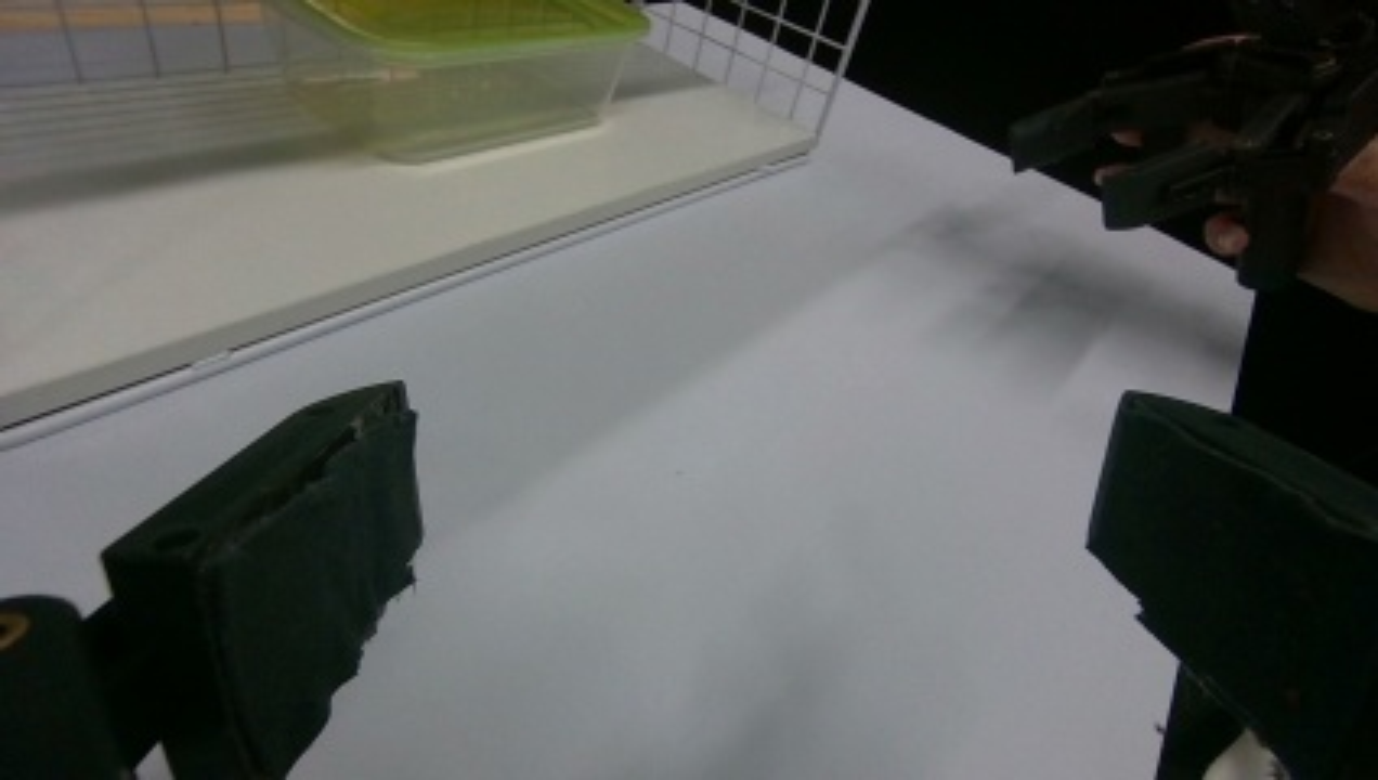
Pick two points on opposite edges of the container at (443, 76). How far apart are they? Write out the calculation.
True size ~ 14.1 cm
Opposite edges: (287, 81), (615, 81)
Size in the image = 615 - 287 = 328 px
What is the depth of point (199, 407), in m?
0.189
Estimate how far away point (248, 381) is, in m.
0.199
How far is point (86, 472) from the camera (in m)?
0.167
